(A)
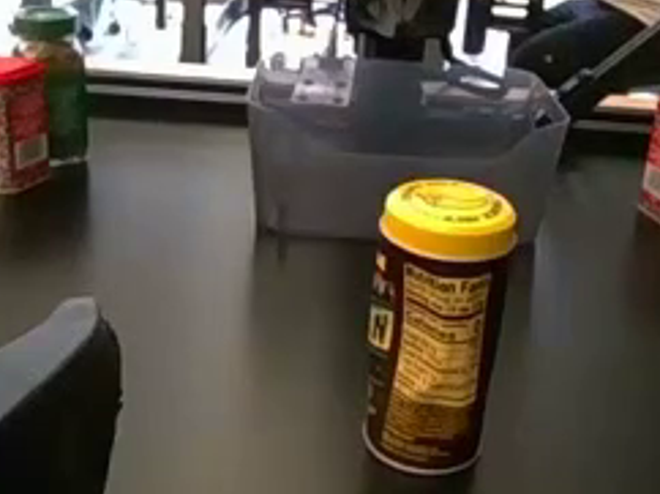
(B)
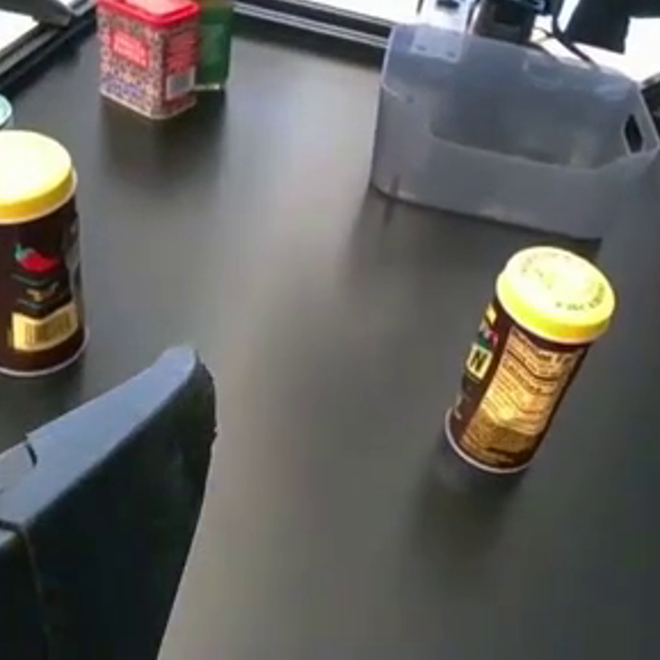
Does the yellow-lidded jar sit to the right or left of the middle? right
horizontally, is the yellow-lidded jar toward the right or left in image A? right
